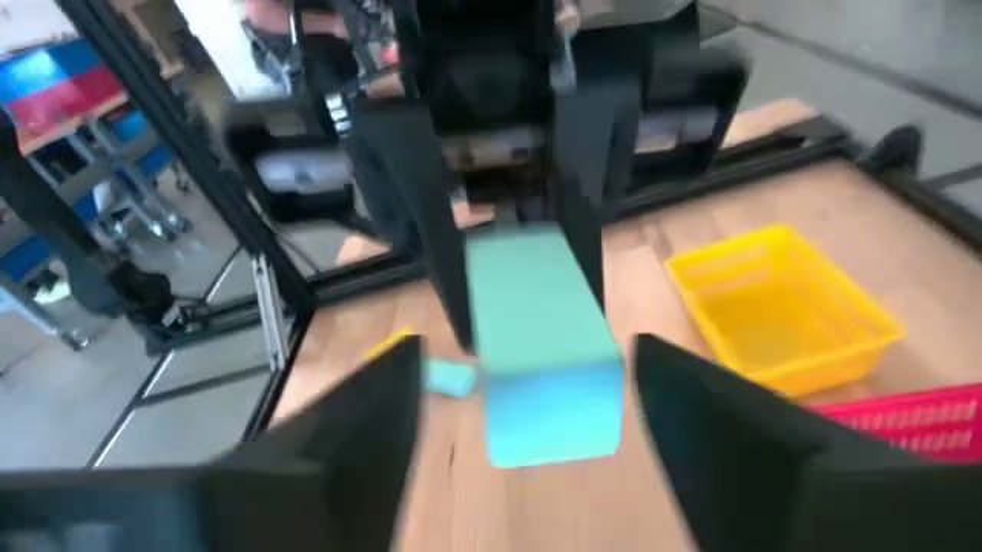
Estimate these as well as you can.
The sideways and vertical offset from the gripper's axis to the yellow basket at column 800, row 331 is 253mm to the right and 137mm down.
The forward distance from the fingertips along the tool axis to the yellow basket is 278mm.
